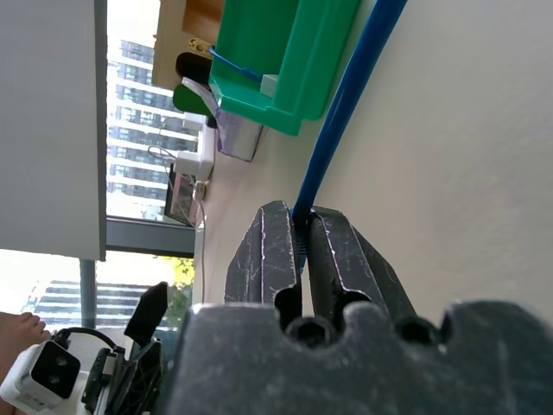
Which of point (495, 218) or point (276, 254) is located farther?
point (495, 218)

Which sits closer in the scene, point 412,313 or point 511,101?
point 412,313

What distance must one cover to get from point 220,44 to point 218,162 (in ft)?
1.108

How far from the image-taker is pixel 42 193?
0.891 metres

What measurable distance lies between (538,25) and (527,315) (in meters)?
0.110

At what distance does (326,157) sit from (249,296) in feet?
0.125

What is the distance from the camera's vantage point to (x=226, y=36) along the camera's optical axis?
34.7 cm

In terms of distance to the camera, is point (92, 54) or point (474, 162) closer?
point (474, 162)

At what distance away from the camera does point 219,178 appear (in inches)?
25.72

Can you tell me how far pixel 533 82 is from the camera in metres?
0.112

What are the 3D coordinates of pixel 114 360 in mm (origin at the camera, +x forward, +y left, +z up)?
(296, 137, -134)

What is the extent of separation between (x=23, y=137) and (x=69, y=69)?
0.676 feet

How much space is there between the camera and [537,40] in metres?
0.112

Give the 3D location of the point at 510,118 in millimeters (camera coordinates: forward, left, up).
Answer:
(119, -83, 30)

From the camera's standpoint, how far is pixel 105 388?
0.912ft

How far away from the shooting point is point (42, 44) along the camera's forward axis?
752 mm

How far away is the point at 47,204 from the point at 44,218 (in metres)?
0.040

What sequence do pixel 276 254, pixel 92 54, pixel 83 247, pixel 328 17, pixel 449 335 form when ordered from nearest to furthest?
pixel 449 335
pixel 276 254
pixel 328 17
pixel 92 54
pixel 83 247

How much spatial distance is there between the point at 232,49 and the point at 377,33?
0.318 m

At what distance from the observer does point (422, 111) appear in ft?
0.523

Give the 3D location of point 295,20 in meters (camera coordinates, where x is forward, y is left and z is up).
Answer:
(0.221, -0.015, 0.119)

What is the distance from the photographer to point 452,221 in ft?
0.449

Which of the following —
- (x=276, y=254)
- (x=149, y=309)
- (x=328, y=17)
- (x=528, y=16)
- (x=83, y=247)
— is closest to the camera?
(x=276, y=254)
